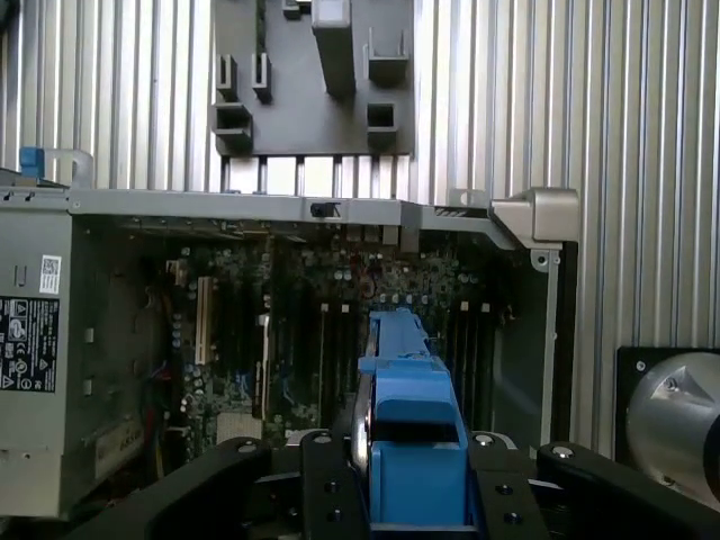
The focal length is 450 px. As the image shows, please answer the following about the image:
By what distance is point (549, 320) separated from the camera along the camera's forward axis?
0.301 m

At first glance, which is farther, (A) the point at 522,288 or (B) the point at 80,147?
(B) the point at 80,147

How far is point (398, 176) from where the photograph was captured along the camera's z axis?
0.464 metres

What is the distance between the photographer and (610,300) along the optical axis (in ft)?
1.528

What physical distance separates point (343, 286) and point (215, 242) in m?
0.138

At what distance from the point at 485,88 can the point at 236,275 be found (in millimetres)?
324

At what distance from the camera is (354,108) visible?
18.17 inches

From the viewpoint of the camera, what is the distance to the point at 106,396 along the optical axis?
0.354m

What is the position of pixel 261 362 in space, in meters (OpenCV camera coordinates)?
(-0.084, 0.074, 0.381)

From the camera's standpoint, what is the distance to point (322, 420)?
450 mm

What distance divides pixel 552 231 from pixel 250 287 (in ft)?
0.947

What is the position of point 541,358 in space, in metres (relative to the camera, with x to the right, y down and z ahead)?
(0.127, 0.057, 0.309)

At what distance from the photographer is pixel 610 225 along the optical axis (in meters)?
0.463

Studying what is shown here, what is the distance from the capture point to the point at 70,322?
1.007ft

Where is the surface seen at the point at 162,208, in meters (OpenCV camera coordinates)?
(-0.132, -0.045, 0.298)

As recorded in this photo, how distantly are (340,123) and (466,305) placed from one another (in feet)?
0.741

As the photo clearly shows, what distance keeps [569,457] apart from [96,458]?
364mm

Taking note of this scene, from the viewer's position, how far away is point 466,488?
0.343ft

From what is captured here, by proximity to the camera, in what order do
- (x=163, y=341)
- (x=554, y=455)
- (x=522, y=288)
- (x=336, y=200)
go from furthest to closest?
(x=163, y=341)
(x=522, y=288)
(x=336, y=200)
(x=554, y=455)

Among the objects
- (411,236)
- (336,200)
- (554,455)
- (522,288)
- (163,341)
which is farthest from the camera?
(163,341)

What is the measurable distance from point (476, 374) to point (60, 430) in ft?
1.164

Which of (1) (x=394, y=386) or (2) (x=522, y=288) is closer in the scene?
(1) (x=394, y=386)

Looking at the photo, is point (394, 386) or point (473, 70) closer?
point (394, 386)
